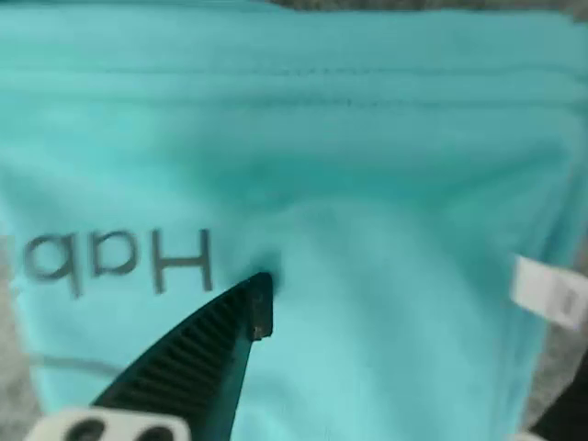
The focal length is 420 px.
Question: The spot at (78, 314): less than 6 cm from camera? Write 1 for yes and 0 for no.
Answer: 0

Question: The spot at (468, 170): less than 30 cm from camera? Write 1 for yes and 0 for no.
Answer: 1

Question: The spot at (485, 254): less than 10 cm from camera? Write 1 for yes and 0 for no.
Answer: 0

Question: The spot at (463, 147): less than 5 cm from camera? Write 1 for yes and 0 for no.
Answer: 0

